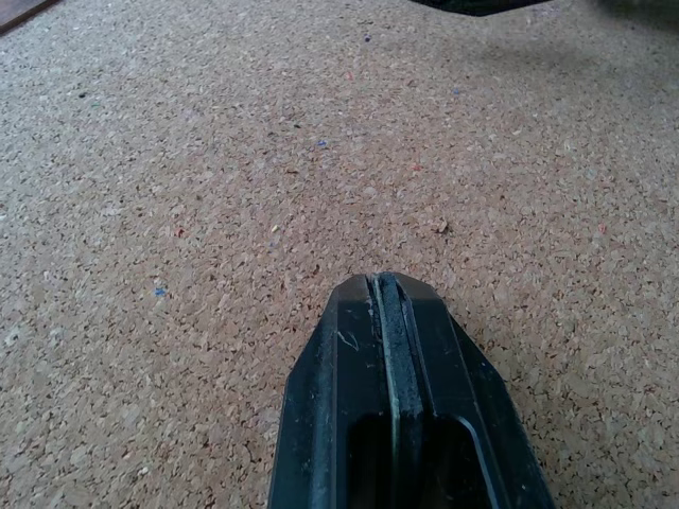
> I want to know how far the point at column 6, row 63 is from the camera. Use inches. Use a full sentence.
Looking through the camera, the point at column 6, row 63 is about 6.2 inches away.
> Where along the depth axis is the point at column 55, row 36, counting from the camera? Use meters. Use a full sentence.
In camera coordinates, the point at column 55, row 36 has a depth of 0.167 meters.
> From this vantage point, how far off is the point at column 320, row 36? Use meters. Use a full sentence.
In camera coordinates, the point at column 320, row 36 has a depth of 0.169 meters.
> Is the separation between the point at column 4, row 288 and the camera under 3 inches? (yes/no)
No.
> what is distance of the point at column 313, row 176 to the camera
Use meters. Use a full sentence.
From the viewpoint of this photo, the point at column 313, row 176 is 0.130 meters away.
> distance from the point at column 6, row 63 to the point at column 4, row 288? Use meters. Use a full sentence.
The Euclidean distance from the point at column 6, row 63 to the point at column 4, row 288 measures 0.104 meters.
